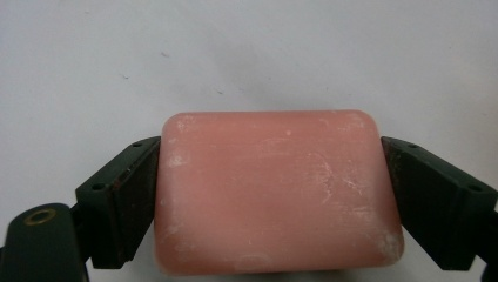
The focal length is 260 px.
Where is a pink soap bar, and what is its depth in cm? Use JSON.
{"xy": [275, 202], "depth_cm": 7.6}
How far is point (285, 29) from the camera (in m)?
0.141
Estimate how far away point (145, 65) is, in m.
0.129
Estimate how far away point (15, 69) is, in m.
0.125
